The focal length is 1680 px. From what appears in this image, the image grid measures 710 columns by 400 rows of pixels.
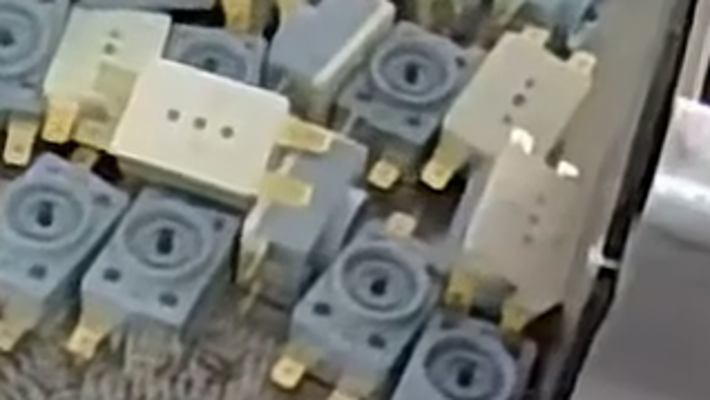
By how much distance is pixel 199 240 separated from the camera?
401mm

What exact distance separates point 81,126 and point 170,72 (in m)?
0.032

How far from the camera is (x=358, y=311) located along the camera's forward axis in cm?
39.7

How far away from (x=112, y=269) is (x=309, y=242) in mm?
47

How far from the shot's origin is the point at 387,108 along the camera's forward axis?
1.436 feet

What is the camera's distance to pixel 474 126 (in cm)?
43.4

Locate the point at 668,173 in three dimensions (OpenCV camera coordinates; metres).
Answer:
(0.049, -0.004, 0.264)

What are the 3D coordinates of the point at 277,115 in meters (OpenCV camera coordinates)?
(-0.019, -0.020, 0.403)

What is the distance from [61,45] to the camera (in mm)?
429

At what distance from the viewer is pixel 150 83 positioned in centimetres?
40.4

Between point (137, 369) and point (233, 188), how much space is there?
48mm

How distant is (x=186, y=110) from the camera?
401 mm

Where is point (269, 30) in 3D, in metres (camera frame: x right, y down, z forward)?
(-0.023, -0.046, 0.451)

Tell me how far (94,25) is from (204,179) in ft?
0.205

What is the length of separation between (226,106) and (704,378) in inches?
5.76

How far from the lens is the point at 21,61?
1.397ft

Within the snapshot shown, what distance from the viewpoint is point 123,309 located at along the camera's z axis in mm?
393
